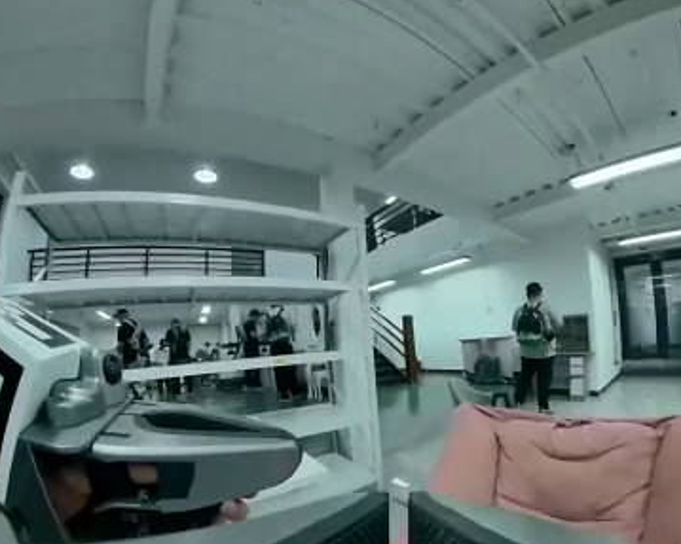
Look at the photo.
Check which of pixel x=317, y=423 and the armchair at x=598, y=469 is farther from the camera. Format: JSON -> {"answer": "pixel x=317, y=423"}
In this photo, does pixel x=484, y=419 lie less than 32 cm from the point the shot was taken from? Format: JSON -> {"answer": false}
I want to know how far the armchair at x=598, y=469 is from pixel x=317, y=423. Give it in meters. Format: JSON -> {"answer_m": 1.57}
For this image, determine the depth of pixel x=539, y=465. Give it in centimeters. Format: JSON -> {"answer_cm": 44}
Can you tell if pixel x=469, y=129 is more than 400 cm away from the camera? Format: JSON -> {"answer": false}
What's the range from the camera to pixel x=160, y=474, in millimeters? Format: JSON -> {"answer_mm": 96}
